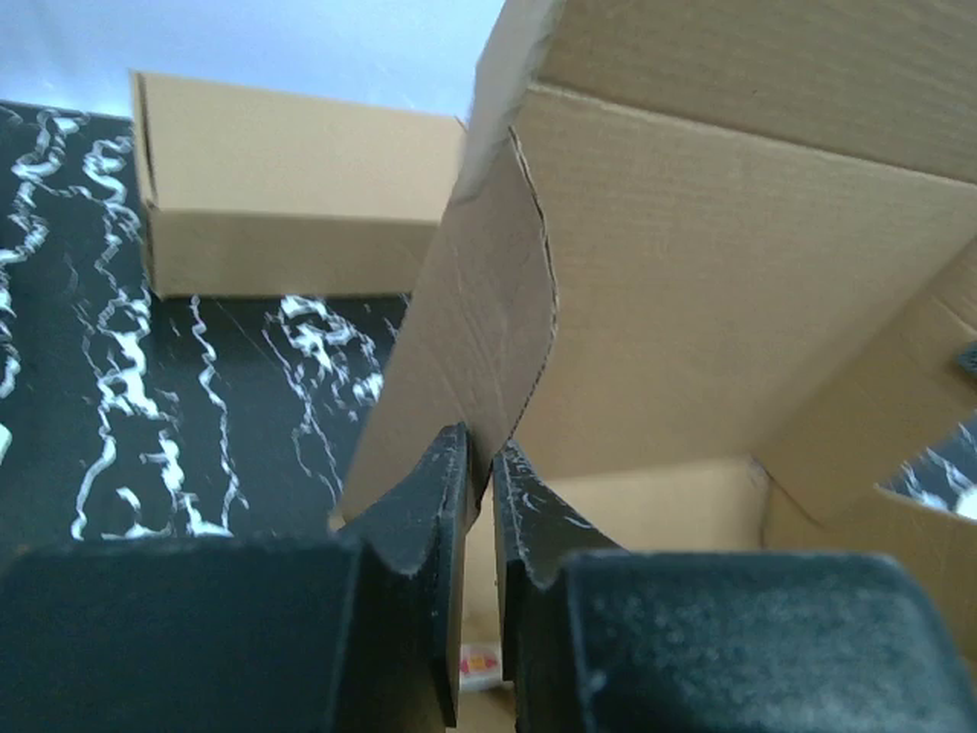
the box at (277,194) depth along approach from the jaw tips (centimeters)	23.3
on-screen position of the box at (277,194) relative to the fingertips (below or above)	above
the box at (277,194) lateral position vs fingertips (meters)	left 0.130
